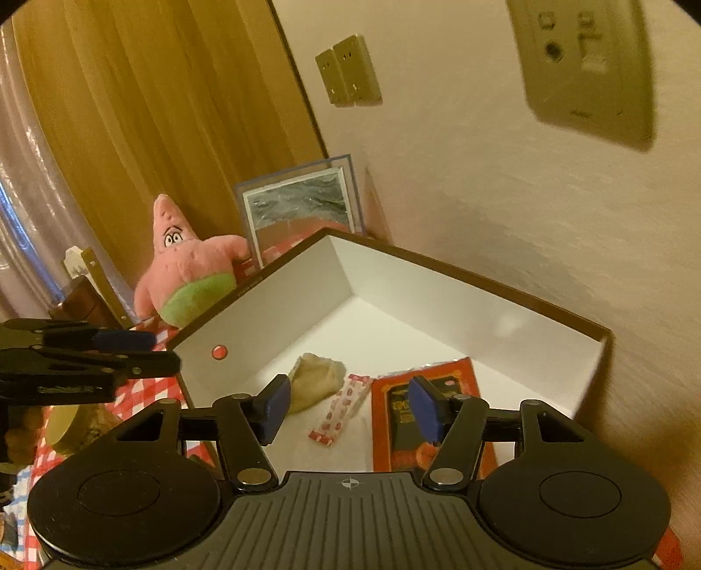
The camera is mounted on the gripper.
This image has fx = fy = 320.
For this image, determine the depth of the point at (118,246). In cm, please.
54.9 cm from the camera.
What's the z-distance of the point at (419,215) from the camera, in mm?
Looks like 395 mm.
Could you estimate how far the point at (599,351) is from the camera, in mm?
Roughly 175 mm from the viewpoint.
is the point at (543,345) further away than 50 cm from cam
no
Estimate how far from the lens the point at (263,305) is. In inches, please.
I'd say 15.4 in.
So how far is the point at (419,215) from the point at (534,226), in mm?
Best guess: 197 mm.
